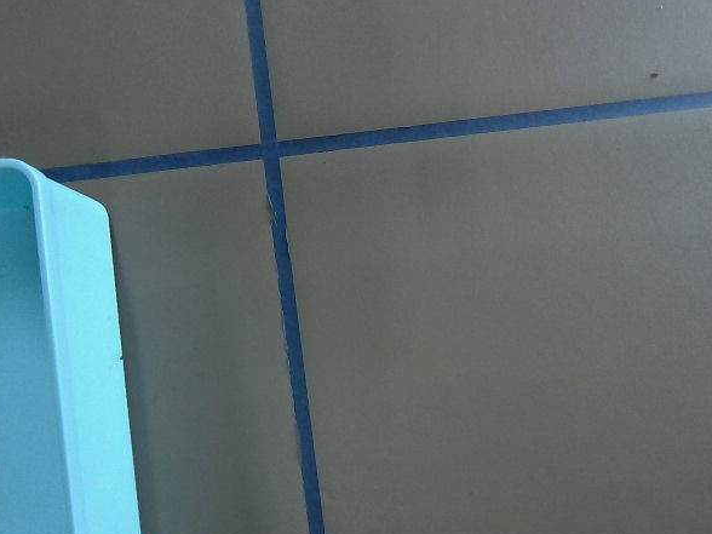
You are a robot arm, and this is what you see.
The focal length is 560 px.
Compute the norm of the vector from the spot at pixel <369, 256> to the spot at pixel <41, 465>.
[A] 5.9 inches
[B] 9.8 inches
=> B
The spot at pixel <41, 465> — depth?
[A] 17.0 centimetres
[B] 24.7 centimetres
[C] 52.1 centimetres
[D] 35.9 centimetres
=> D
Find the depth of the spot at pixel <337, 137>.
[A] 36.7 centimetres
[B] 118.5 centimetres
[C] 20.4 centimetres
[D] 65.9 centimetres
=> A
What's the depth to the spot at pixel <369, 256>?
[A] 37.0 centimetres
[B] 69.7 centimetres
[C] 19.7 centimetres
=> A
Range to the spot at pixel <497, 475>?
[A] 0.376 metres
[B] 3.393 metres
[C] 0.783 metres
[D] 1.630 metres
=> A
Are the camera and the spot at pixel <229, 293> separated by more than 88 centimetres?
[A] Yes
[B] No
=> B
